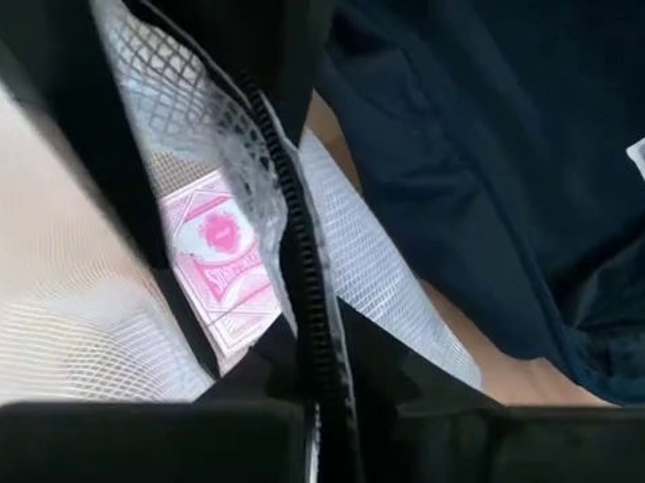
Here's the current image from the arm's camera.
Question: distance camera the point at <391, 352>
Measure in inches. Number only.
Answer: 2.9

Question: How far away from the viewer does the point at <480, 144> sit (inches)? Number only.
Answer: 11.8

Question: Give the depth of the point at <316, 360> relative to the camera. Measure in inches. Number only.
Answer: 2.8

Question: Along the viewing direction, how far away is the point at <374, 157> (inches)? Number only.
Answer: 10.0

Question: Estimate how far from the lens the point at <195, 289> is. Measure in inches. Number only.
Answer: 8.7

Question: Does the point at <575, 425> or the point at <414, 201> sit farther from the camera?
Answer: point at <414, 201>

